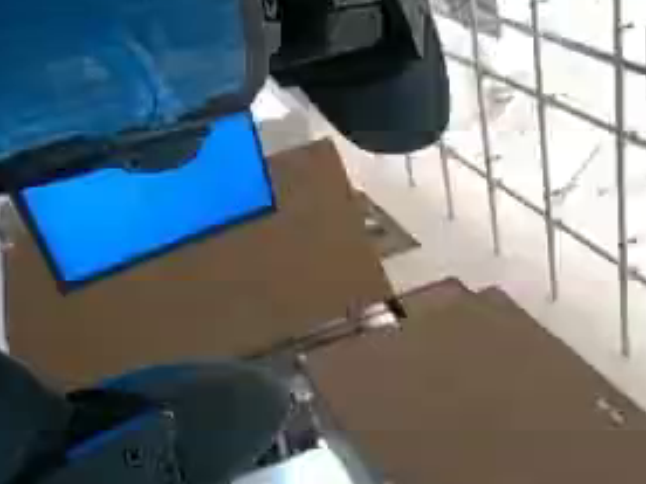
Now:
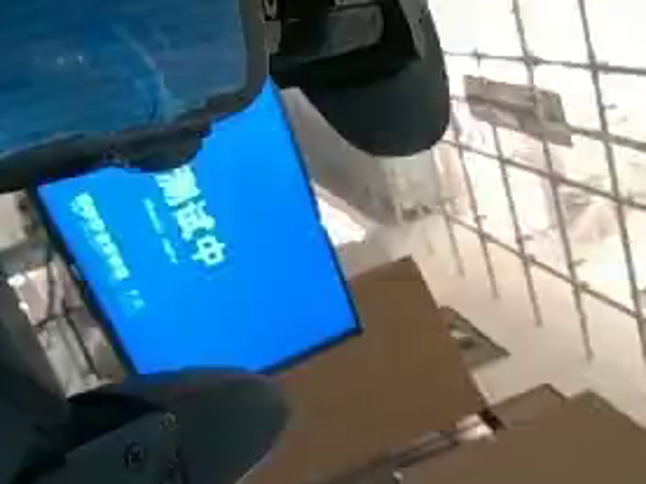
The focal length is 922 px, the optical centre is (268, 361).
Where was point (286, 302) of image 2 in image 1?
[201, 174]
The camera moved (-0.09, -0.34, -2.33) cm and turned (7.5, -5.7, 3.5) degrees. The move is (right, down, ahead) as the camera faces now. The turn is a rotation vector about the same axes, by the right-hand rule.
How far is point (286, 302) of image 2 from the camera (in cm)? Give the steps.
Match in image 1: (201, 174)
Lens distortion: small
Corrected for the turn = (201, 174) rotated by (-7.5, 5.7, -3.5) degrees = (286, 299)
Disparity in y = 299 - 302 = -3 px, too small to triangulate
Estimated depth ≈ 137.9 cm
